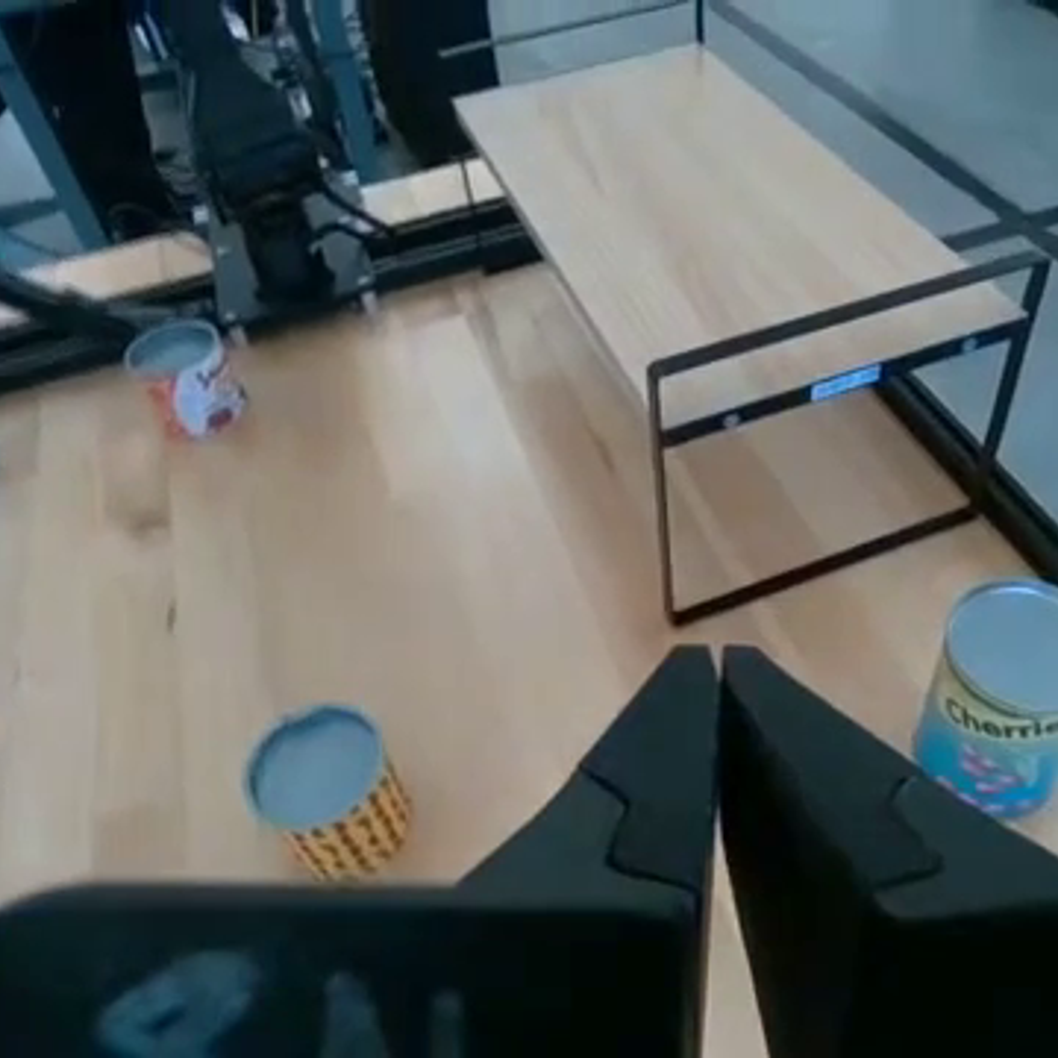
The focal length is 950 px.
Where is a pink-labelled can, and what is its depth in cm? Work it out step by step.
Pixel: (177, 357)
Endpoints: (160, 327), (213, 432)
Span in pixels = sqrt((213 - 160)**2 + (432 - 327)**2) = 118 px
True span ~ 8.3 cm
Distance from the camera = focal length * true span / span in pixels = 950 * 8.3 / 118 = 66.8 cm
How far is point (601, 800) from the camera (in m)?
0.067
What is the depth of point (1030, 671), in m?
0.390
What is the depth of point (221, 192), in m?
0.703
